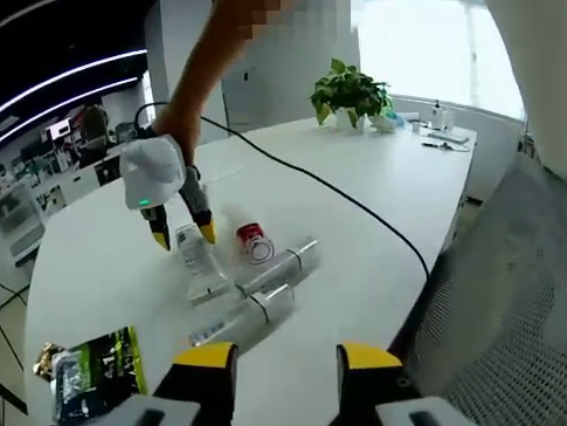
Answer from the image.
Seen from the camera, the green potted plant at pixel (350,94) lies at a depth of 98.6 centimeters.
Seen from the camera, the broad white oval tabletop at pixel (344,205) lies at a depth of 46.9 centimeters.
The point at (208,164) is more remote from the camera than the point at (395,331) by 62.6 centimeters.
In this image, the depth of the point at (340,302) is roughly 26.4 centimeters.
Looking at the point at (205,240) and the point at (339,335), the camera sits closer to the point at (339,335).
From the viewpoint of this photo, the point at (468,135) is 122.1 centimeters away.
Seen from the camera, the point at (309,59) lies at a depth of 247.8 centimeters.
